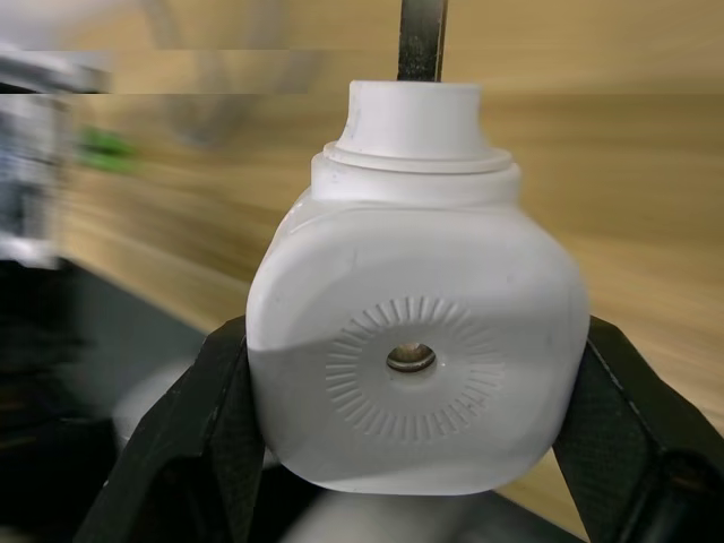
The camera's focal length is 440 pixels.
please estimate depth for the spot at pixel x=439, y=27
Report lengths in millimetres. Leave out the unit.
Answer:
70
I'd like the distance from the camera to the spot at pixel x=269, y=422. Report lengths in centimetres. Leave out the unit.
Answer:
7.7
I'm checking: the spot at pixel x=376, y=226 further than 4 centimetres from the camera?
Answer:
yes
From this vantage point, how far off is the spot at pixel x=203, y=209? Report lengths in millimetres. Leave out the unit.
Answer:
370
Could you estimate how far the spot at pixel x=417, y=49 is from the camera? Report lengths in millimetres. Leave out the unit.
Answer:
71
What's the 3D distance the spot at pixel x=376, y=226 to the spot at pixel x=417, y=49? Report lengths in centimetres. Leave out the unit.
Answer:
3.1
